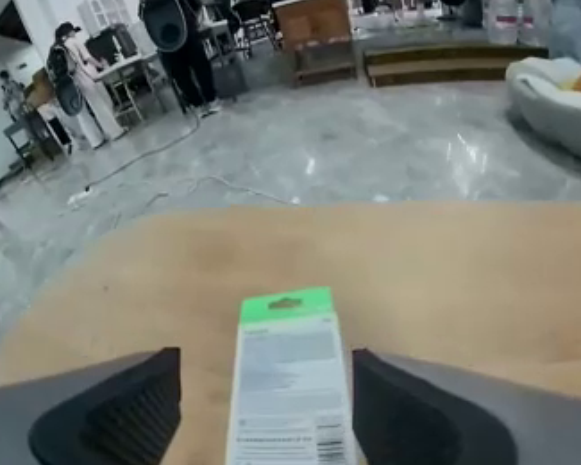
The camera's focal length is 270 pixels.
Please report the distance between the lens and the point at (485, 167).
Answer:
102.8 cm
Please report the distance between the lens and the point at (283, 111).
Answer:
196.1 cm
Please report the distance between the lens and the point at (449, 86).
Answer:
170.9 cm
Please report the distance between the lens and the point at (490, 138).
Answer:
116.7 cm
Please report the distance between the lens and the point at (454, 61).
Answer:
177.3 cm
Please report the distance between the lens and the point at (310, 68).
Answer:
230.6 cm
